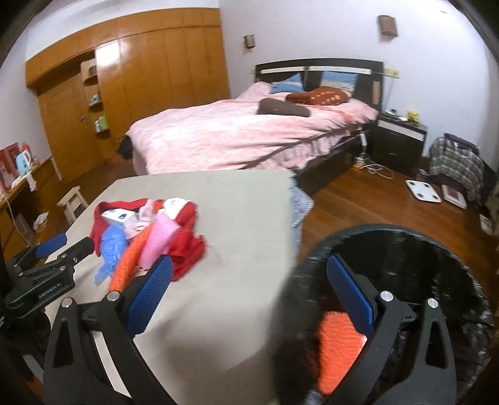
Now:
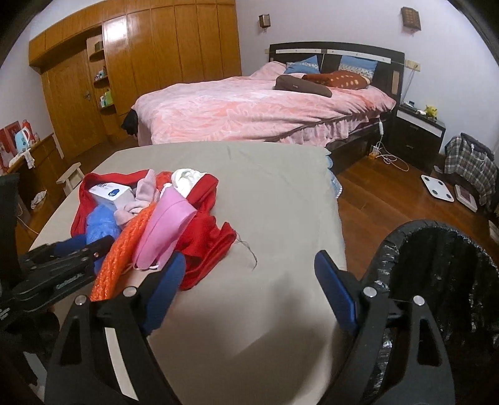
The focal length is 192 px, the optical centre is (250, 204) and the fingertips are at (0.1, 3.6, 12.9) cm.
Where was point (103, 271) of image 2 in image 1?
[117, 271]
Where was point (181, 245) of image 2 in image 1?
[170, 250]
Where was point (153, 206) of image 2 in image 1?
[152, 225]
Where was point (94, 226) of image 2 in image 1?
[107, 240]
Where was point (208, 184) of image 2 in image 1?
[190, 209]
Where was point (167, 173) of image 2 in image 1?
[161, 201]
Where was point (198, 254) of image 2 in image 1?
[182, 256]
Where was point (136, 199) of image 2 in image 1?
[139, 221]
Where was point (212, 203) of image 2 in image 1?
[193, 222]
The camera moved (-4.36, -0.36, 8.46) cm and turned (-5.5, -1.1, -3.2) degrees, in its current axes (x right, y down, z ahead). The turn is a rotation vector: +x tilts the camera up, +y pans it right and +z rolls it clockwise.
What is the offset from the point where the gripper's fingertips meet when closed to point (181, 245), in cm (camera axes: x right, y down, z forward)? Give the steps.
In image 1: (170, 250)
Lens distortion: too large to triangulate
Depth: about 15.9 cm
Right of the camera: about -6.1 cm
Down from the camera: about 3.7 cm
From the fingertips = (right, down, depth) - fingertips = (-6.1, 3.7, 15.9) - (0.1, 3.6, 12.9) = (-6.2, 0.1, 3.0) cm
Would closing now pinch that exact spot? no
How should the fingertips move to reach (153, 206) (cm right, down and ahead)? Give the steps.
In image 1: (152, 225)
Lens distortion: too large to triangulate
Depth: about 18.0 cm
Right of the camera: about -10.0 cm
Down from the camera: about 0.2 cm
From the fingertips = (right, down, depth) - fingertips = (-10.0, 0.2, 18.0) - (0.1, 3.6, 12.9) = (-10.1, -3.4, 5.1) cm
Would closing now pinch that exact spot? no
